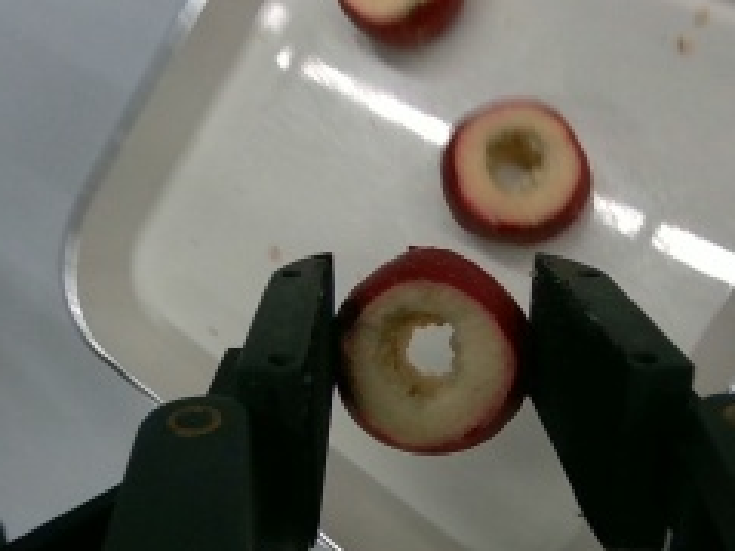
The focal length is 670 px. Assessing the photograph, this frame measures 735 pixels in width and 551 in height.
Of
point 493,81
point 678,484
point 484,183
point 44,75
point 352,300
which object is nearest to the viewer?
point 678,484

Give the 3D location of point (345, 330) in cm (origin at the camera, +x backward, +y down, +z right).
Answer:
(-8.8, 0.7, -0.3)

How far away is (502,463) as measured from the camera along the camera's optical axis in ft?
0.48

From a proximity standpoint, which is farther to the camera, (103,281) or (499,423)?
(103,281)

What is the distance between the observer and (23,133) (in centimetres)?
21.0

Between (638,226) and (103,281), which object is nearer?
(638,226)

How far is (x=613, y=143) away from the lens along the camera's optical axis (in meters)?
0.14

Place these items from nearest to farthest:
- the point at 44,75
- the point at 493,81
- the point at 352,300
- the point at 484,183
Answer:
the point at 352,300
the point at 484,183
the point at 493,81
the point at 44,75

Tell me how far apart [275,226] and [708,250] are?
0.331 feet

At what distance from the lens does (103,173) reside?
17.3 centimetres

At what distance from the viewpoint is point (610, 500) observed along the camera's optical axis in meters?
0.07

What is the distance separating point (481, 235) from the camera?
0.460 feet

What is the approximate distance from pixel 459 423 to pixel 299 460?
2.3 centimetres

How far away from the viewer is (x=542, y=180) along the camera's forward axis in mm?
132

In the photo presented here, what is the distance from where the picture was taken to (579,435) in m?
0.08

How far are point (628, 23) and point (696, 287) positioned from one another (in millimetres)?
60

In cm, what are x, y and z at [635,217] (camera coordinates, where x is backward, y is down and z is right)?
(-14.2, -1.3, 5.7)

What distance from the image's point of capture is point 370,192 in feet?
0.54

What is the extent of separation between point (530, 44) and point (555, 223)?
49 millimetres

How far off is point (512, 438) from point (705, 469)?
8.6 cm

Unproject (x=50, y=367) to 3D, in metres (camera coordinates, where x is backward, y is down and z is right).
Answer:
(-0.195, 0.027, -0.092)

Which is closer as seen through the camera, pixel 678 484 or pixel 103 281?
pixel 678 484

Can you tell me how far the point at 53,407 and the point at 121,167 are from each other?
73 millimetres
